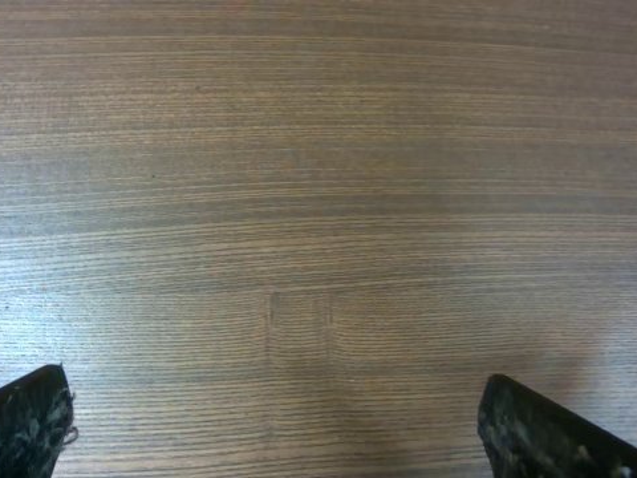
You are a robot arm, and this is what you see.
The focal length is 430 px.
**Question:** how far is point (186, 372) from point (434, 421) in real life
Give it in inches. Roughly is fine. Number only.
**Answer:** 6

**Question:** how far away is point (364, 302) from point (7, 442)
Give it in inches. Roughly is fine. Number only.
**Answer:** 9

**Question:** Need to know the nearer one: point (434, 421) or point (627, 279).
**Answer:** point (434, 421)

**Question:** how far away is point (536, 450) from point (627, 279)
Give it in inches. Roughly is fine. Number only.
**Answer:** 11

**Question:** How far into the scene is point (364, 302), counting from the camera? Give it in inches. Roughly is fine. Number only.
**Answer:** 11

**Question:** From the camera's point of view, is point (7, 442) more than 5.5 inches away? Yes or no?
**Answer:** No.

